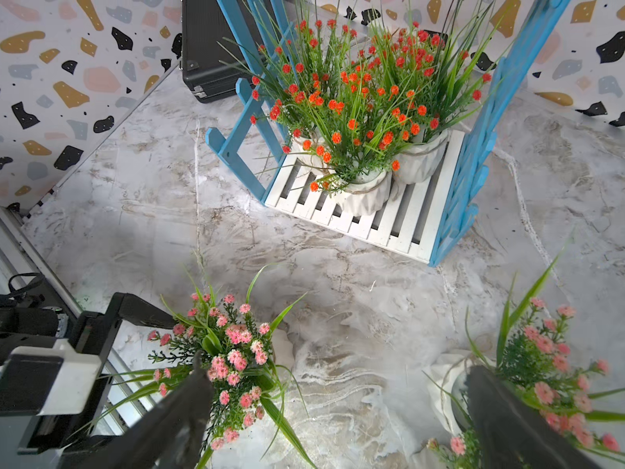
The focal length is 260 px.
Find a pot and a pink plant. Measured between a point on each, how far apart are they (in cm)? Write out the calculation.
Pot: pixel (359, 199), depth ~ 35.4 cm
Pink plant: pixel (545, 394), depth ~ 15.9 cm
Gap in the image plane ~ 16.5 cm
Depth gap = 35.4 - 15.9 = 19.5 cm
Total distance = sqrt(gap in the image plane**2 + depth gap**2) = sqrt(16.5**2 + 19.5**2) = 25.5 cm
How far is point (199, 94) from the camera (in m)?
0.520
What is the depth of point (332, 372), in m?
0.360
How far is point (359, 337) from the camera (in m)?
0.369
